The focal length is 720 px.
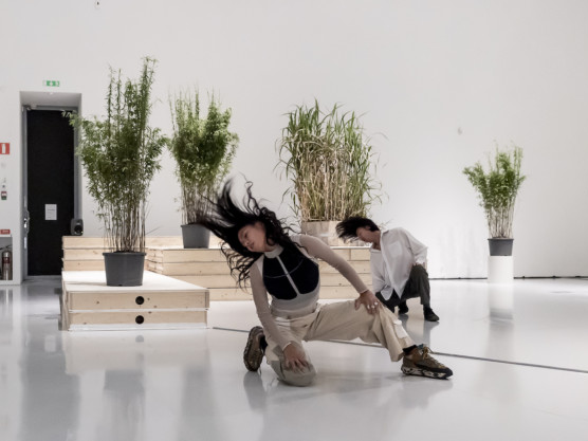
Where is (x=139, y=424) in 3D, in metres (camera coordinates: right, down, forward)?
(-0.50, 0.66, 2.33)

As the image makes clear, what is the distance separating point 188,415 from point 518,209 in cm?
847

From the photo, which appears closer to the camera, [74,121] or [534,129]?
[74,121]

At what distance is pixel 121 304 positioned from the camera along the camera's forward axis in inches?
185

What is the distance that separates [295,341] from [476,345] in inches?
56.6

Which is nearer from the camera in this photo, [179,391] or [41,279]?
[179,391]

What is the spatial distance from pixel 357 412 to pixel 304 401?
0.26m

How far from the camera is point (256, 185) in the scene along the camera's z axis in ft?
30.1

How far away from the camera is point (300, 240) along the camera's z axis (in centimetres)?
303

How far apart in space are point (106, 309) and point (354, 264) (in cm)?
332

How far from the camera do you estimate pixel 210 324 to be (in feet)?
16.4

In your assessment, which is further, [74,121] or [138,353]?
[74,121]

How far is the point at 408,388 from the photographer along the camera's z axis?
287 cm

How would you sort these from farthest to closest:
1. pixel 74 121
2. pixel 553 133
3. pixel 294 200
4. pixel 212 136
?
pixel 553 133
pixel 294 200
pixel 212 136
pixel 74 121

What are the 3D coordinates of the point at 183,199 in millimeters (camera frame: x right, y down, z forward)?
(-1164, -223, 7588)

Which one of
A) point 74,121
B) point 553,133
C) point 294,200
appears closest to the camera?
point 74,121

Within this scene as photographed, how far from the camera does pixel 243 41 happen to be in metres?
9.22

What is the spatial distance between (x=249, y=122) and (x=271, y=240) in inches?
252

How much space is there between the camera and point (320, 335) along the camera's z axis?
317 cm

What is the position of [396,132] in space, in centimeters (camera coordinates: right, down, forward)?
(137, -118, 970)

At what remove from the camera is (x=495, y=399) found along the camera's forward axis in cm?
269

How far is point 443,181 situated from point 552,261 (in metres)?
2.03

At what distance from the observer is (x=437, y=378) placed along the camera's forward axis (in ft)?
9.96
